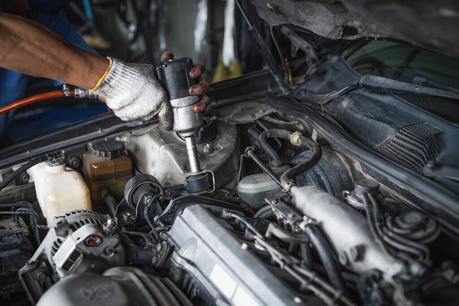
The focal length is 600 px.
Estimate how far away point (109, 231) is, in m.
0.926
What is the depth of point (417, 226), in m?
0.809
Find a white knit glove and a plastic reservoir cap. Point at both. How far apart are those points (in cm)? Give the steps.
White knit glove: at (135, 93), depth ≈ 103.4 cm
Plastic reservoir cap: at (108, 148), depth ≈ 112.8 cm
Difference in the image plane ≈ 11.5 cm
Depth difference = 112.8 − 103.4 = 9.4 cm
Distance = √(difference in the image plane² + depth difference²) = √(11.5² + 9.4²) = 14.9 cm
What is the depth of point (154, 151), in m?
1.142
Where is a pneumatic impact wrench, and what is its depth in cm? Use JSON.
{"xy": [185, 115], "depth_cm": 107.4}
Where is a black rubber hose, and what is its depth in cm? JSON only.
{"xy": [326, 257], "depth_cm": 83.5}
